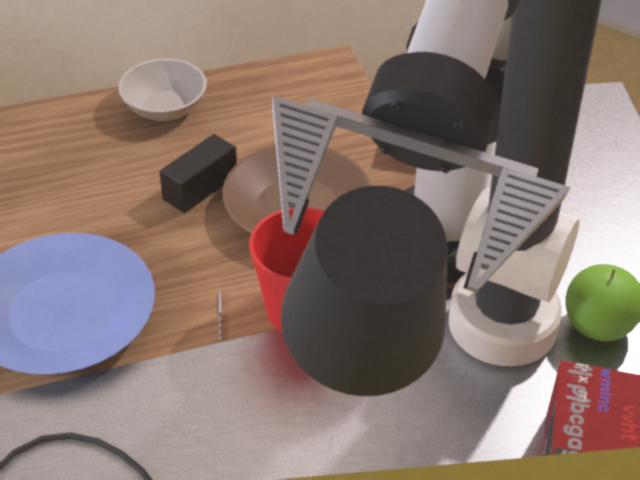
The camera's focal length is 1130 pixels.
How much jaw opening does the block seen at 197,173 require? (Unit: mm) Leave out the unit. 48
how far apart the cup seen at 369,293 and the bowl seen at 162,88
(Unit: mm) Leave out the unit. 767
What's your best estimate of how long the block seen at 197,173 is? (Unit: mm) Leave out the unit. 87
Depth reading at the block seen at 197,173? (Unit: mm) Leave out the unit. 1076
Which is the more distant of the bowl seen at 162,88 and the cup seen at 369,293? bowl
What depth does the camera see the plate seen at 70,302 at? (Unit: mm) Leave out the unit. 1004
